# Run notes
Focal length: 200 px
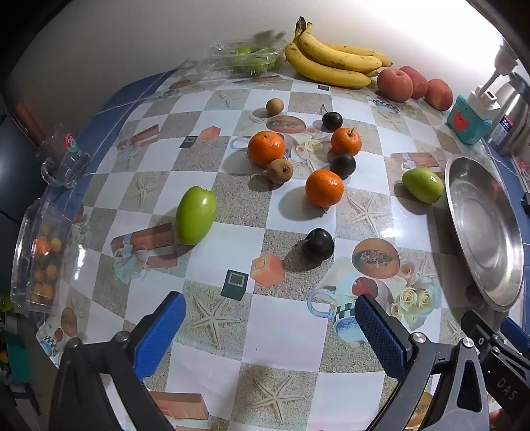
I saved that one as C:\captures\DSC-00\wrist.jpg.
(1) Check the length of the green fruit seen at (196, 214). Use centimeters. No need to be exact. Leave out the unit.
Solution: 5
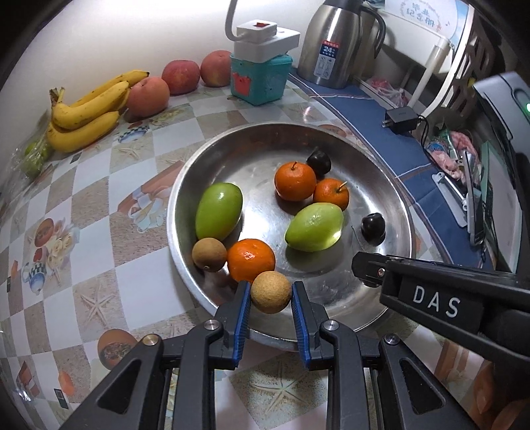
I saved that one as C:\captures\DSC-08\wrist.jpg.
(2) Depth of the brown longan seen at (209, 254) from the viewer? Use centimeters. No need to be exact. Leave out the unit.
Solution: 14
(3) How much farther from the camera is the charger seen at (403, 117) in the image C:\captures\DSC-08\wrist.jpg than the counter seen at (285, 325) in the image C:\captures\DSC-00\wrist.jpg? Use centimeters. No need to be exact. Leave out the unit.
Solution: 13
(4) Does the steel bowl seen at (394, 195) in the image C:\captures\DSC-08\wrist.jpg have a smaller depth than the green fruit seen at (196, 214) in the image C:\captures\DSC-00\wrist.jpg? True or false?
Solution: false
